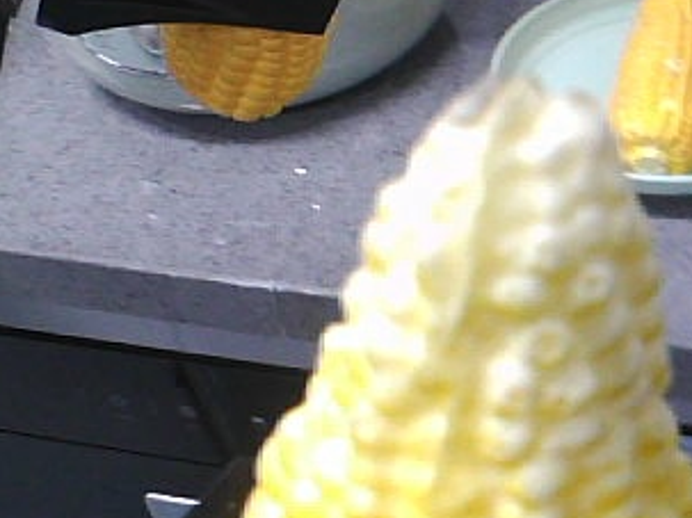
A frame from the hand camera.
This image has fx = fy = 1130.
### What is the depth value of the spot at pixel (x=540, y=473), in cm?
about 7.8 cm

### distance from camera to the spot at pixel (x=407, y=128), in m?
about 0.654 m

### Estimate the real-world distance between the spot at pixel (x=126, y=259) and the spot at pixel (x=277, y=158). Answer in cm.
about 10.3 cm

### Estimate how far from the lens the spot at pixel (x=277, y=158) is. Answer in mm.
about 646 mm

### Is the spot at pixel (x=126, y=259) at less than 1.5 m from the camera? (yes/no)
yes

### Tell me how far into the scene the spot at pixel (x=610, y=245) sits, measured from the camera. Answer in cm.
about 7.9 cm

